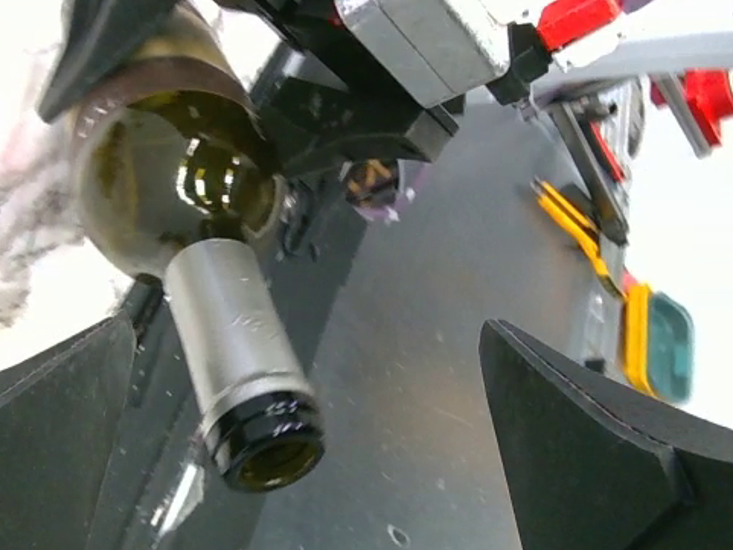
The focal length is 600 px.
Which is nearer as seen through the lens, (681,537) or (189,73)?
(681,537)

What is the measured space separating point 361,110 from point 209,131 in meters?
0.068

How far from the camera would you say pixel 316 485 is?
42.1 cm

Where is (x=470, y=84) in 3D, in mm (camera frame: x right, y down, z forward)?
(26, -47, 149)

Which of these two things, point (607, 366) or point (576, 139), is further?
point (576, 139)

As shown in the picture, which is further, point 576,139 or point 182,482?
point 576,139

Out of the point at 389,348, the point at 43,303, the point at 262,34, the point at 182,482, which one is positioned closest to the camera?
the point at 43,303

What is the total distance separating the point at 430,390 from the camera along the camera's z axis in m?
0.530

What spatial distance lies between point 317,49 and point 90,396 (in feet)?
0.513

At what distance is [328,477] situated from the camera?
43.0 centimetres

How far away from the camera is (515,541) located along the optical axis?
0.582 metres

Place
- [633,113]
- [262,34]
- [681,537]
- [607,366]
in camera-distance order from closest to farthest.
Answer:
[681,537]
[262,34]
[607,366]
[633,113]

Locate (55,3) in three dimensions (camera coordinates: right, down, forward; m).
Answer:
(-0.186, -0.162, 0.339)

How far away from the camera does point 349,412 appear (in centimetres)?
45.6

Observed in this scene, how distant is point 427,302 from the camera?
54.9 cm

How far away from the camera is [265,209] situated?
0.200 m

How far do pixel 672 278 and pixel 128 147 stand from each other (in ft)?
8.579

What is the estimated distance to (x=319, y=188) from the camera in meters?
0.464

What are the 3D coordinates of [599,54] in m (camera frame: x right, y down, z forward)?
(0.057, -0.054, 0.147)

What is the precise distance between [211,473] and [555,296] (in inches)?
19.41

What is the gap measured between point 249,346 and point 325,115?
0.131 meters

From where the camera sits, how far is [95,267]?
334 millimetres

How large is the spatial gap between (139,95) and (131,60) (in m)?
0.021
